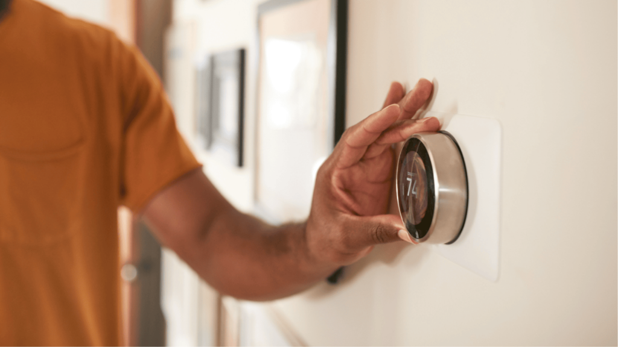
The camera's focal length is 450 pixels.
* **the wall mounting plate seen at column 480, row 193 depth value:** 34.6cm.
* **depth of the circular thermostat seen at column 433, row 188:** 34.0cm.
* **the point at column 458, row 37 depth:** 36.5cm.
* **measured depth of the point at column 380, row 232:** 39.2cm.
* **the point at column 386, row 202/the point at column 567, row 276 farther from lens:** The point at column 386, row 202.
